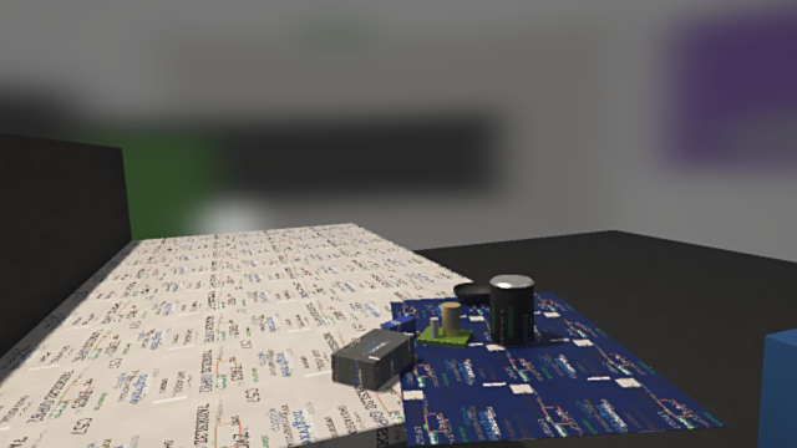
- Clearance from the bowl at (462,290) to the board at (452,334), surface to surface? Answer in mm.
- 159 mm.
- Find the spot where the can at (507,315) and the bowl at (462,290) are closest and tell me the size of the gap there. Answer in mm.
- 155 mm.
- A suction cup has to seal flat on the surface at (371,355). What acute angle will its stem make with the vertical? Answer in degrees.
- 1°.
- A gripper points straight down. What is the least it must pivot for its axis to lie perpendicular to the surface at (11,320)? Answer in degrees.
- 90°.
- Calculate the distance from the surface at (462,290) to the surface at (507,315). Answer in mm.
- 315 mm.
